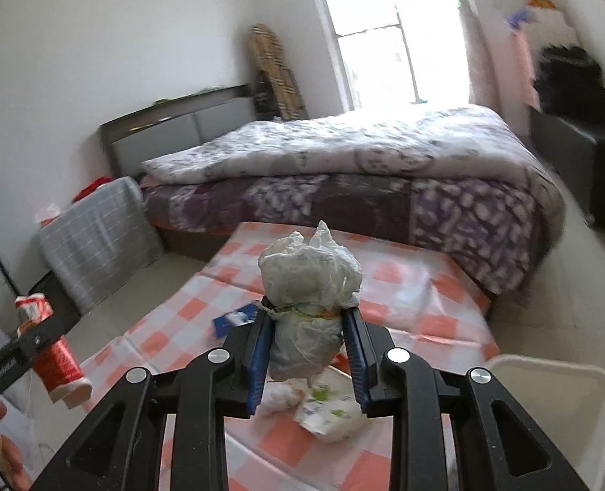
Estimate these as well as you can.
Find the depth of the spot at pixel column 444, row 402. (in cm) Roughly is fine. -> Close to 6cm.
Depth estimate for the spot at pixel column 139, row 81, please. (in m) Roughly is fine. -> It's roughly 1.57m from the lens.
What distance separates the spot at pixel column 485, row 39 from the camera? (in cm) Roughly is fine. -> I'd say 139cm.
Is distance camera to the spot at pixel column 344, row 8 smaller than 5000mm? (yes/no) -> yes
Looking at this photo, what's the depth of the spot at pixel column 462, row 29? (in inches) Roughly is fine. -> 56in, roughly.
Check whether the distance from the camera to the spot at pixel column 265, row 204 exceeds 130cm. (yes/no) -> no
